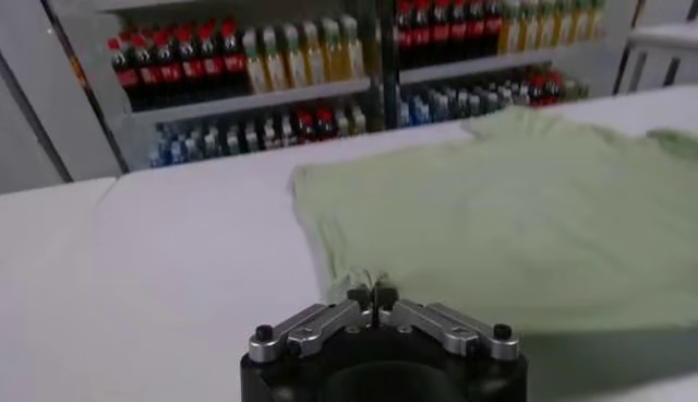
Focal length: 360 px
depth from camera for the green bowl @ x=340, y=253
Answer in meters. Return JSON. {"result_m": null}
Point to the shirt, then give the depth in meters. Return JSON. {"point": [513, 207], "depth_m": 0.47}
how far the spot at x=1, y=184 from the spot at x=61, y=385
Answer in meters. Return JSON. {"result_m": 2.24}
